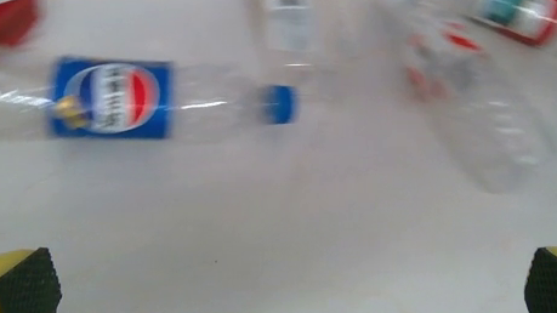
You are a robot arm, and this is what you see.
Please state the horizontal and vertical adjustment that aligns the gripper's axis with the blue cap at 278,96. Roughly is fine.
It's 1 centimeter left and 8 centimeters down in the gripper's frame.
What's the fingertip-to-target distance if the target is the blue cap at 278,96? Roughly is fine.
27 centimeters in a straight line.
